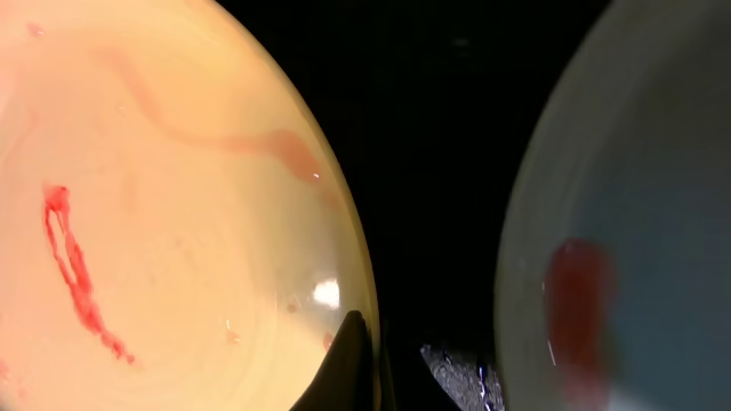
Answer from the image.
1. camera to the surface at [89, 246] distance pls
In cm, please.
Close to 12.6 centimeters.
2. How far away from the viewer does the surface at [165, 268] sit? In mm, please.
I'd estimate 116 millimeters.
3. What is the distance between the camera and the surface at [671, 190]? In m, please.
0.074 meters from the camera.
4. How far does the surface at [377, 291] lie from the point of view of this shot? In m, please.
About 0.094 meters.
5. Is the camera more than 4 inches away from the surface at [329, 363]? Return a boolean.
false
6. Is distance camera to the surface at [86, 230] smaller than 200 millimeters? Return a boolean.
true
